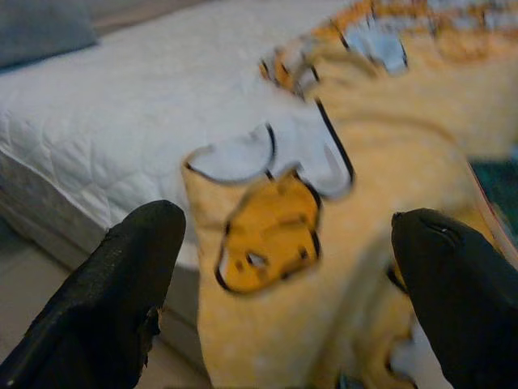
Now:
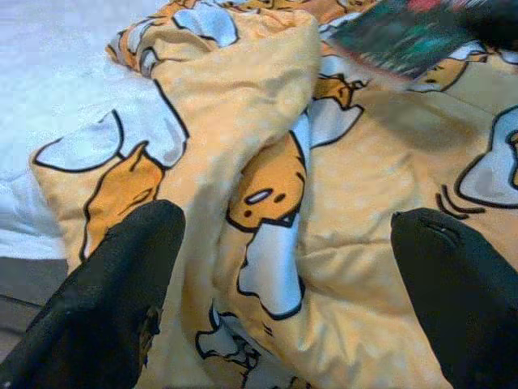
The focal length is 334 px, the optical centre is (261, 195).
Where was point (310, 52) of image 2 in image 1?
[512, 88]
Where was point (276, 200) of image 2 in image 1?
hidden
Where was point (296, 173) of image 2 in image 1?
hidden
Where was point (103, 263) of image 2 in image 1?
on the gripper
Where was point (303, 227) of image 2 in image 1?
hidden
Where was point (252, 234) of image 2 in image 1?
hidden
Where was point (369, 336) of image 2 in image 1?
out of view
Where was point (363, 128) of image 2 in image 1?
out of view
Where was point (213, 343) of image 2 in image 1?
out of view
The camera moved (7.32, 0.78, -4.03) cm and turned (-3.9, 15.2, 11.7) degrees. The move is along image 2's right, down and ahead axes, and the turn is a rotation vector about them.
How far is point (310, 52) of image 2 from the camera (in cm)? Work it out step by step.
In image 1: (512, 88)
Lens distortion: small
With the camera's turn undone = (512, 88) rotated by (3.9, -15.2, -11.7) degrees = (374, 43)
Parallax in x = 374 - 310 = 64 px
Pixels from centre = 374 - 261 = 113 px
Depth = (focal length * move right - pixels from centre * move ahead) / parallax = (334 * 7.32 - 113 * (-4.03)) / 64 = (2444.88 - (-455.39)) / 64 = 2900.27 / 64 = 45.3 cm
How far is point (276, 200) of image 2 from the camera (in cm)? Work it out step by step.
In image 1: hidden, so can't triangulate
Estimated depth ≈ 32.4 cm
